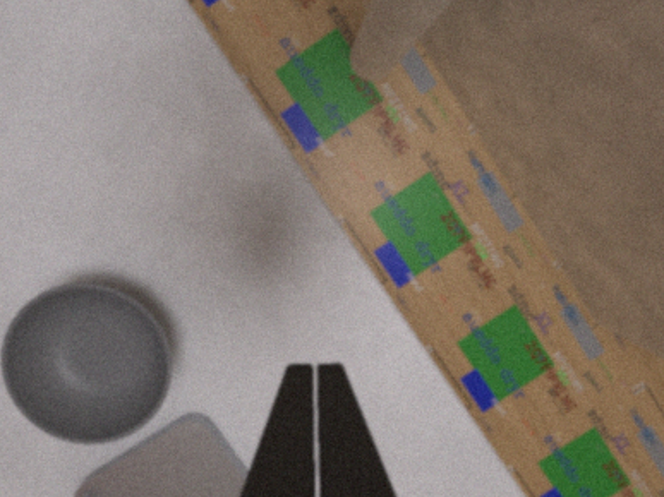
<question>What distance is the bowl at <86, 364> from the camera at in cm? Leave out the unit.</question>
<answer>28.8</answer>
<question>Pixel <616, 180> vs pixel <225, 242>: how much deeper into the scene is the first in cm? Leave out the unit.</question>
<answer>31.4</answer>
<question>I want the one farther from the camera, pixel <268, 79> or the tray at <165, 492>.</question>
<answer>pixel <268, 79></answer>
